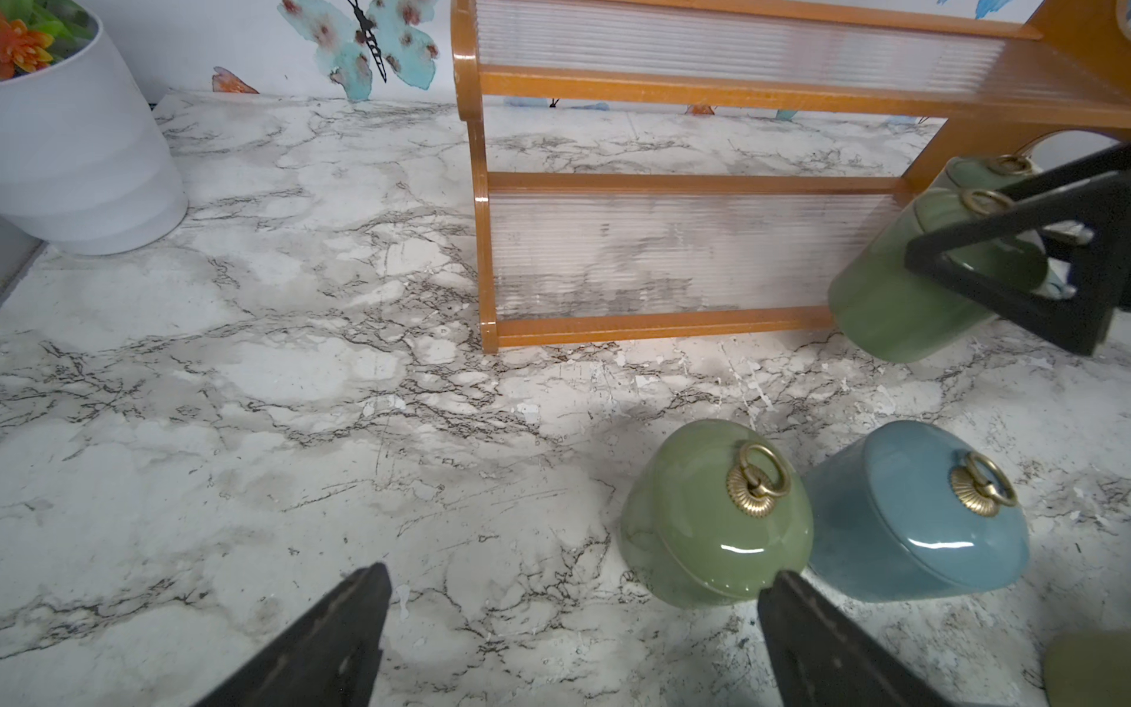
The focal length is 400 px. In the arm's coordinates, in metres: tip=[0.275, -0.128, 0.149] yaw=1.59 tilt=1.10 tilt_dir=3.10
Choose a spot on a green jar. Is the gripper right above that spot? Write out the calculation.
Green jar: pixel (716, 519)
Going straight down, the gripper lands at: (536, 629)
Gap right in the image ≈ 0.068 m
Gap up in the image ≈ 0.032 m
Image right, in the arm's axes = (cos(yaw), sin(yaw)) = (cos(1.59), sin(1.59)) = (-0.019, 1.000)
Image up, in the arm's axes = (-sin(yaw), cos(yaw)) = (-1.000, -0.019)
Move = gap right × image right + gap up × image up = 0.068 × (-0.019, 1.000) + 0.032 × (-1.000, -0.019) = (-0.033, 0.067) m
New position = tip + move = (0.275, -0.128) + (-0.033, 0.067) = (0.242, -0.061) m
Length of the move = √((-0.033)² + 0.067²) = 0.075 m
Lined up (within 0.02 m)? 0.075 ≥ 0.02, so no
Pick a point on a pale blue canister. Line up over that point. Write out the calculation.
Pale blue canister: pixel (920, 531)
Going straight down, the gripper lands at: (536, 629)
Gap right in the image ≈ 0.165 m
Gap up in the image ≈ 0.031 m
Image right, in the arm's axes = (cos(yaw), sin(yaw)) = (cos(1.59), sin(1.59)) = (-0.019, 1.000)
Image up, in the arm's axes = (-sin(yaw), cos(yaw)) = (-1.000, -0.019)
Move = gap right × image right + gap up × image up = 0.165 × (-0.019, 1.000) + 0.031 × (-1.000, -0.019) = (-0.034, 0.164) m
New position = tip + move = (0.275, -0.128) + (-0.034, 0.164) = (0.241, 0.036) m
Length of the move = √((-0.034)² + 0.164²) = 0.167 m
Lined up to begin with (within 0.02 m)? 0.167 ≥ 0.02, so no
